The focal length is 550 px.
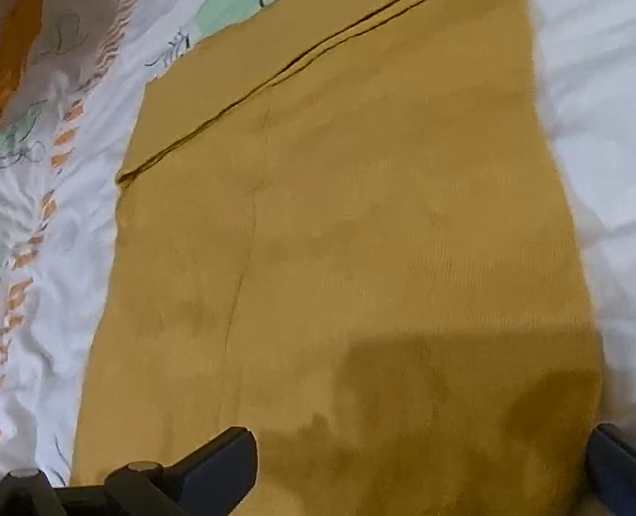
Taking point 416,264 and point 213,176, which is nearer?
point 416,264

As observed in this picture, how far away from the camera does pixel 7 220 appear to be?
31.69 inches

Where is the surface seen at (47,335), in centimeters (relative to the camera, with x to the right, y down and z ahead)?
(-29.1, 7.3, 52.6)

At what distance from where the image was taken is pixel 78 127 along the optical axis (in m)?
0.730

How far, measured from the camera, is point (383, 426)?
19.7cm

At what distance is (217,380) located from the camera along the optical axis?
286 millimetres

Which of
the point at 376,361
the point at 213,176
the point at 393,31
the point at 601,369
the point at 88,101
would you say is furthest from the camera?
the point at 88,101

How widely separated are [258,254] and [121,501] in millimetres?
230

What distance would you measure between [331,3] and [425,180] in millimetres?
206

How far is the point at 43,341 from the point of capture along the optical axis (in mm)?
524

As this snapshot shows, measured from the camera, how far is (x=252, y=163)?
0.354 meters

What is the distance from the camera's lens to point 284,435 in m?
0.233

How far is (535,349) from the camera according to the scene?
0.166 m

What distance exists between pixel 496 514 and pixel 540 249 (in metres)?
0.094

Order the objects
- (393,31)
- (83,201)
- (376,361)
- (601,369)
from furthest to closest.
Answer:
1. (83,201)
2. (393,31)
3. (376,361)
4. (601,369)

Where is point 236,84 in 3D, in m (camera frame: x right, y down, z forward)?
(-0.067, -0.136, 0.413)

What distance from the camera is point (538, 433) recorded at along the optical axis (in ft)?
0.488

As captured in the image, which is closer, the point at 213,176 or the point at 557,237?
the point at 557,237

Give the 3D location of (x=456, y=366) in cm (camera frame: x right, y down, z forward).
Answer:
(4.9, 3.8, 18.6)

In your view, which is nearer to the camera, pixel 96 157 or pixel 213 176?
pixel 213 176

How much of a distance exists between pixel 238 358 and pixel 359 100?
15.4cm

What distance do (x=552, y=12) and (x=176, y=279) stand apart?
281mm

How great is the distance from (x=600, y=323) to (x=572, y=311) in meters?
0.010
